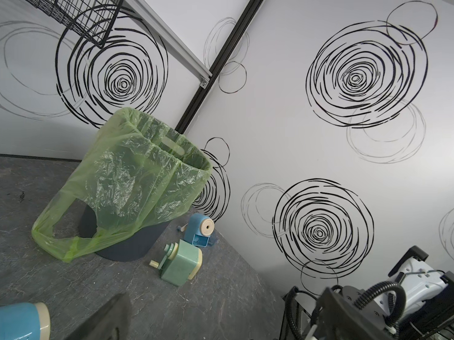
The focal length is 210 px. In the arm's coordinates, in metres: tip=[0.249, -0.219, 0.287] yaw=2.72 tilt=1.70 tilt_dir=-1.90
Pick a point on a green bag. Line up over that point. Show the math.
Green bag: at (139, 177)
Where the gripper would land: below the image
Error right in the image ≈ -0.100 m
Error up in the image ≈ 0.228 m
Image right, in the arm's axes = (cos(yaw), sin(yaw)) = (cos(2.72), sin(2.72)) = (-0.912, 0.409)
Image up, in the arm's axes = (-sin(yaw), cos(yaw)) = (-0.409, -0.912)
Move = error right × image right + error up × image up = -0.100 × (-0.912, 0.409) + 0.228 × (-0.409, -0.912) = (-0.002, -0.249) m
Goal = tip + move = (0.249, -0.219) + (-0.002, -0.249) = (0.247, -0.468) m
Length of the move = √((-0.002)² + (-0.249)²) = 0.249 m
Lined up before the move (within 0.02 m)? 0.249 ≥ 0.02, so no
